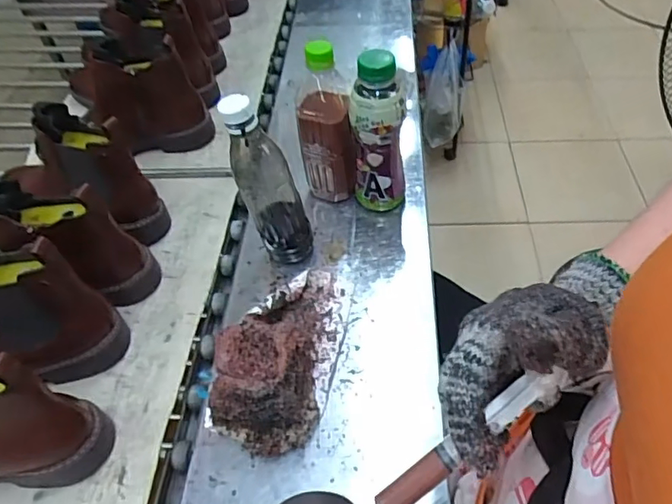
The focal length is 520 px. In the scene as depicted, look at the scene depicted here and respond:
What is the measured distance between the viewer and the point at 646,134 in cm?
169.9

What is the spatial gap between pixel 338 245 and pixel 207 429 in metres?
0.249

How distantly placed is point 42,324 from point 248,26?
723 millimetres

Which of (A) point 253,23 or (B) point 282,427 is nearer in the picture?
(B) point 282,427

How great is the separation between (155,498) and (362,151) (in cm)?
40.5

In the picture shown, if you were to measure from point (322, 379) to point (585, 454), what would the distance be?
270 millimetres

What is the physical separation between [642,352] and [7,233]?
0.561 meters

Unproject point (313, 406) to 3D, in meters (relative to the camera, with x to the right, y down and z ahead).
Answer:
(-0.019, 0.142, 0.492)

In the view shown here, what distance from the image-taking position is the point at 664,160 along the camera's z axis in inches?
66.75

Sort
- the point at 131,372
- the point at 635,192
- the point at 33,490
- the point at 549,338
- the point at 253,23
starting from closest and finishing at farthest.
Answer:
the point at 549,338 < the point at 33,490 < the point at 131,372 < the point at 253,23 < the point at 635,192

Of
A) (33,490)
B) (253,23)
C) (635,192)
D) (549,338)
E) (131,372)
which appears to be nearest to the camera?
(549,338)

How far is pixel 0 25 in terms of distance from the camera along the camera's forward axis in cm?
113.3

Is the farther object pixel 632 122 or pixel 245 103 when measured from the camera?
pixel 632 122

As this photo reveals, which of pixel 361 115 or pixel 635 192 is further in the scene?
pixel 635 192

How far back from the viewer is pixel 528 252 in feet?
4.869

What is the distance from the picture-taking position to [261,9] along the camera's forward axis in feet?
3.574

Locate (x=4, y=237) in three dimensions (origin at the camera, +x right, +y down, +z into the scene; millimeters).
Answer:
(-319, -15, 546)

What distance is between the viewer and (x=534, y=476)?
34.0 cm

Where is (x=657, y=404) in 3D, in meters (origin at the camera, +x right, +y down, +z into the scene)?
(0.125, 0.059, 0.192)

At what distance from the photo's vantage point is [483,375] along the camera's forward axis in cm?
29.5

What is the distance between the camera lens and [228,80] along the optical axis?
0.943m

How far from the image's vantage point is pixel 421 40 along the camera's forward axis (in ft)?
4.880

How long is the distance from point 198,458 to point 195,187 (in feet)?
1.302
